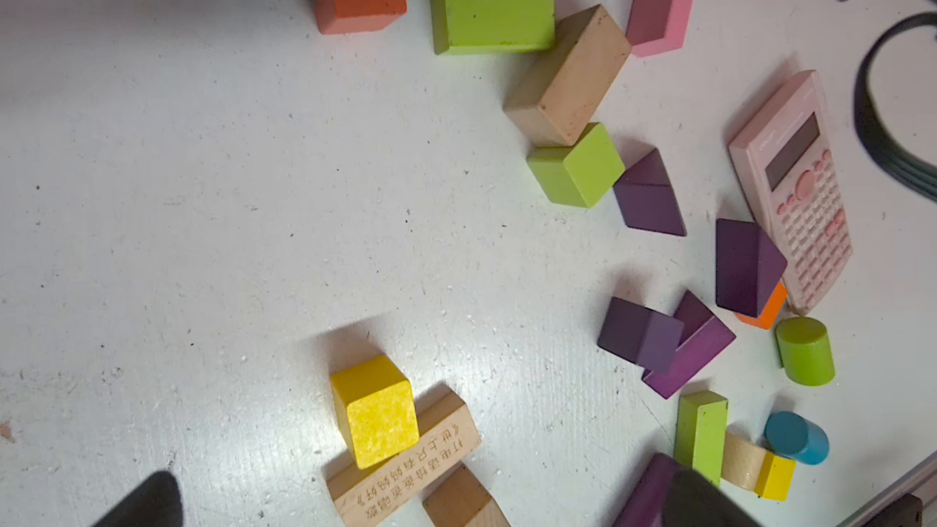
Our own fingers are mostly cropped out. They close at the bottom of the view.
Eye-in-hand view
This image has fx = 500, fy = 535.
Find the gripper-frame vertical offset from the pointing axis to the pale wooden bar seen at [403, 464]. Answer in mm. Down: 113 mm
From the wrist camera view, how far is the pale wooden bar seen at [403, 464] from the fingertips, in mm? About 150 mm
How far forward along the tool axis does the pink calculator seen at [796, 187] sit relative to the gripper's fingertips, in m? About 0.243 m
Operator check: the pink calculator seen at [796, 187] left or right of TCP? Right
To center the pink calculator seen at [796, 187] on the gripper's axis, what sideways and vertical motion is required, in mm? Right: 251 mm and down: 43 mm
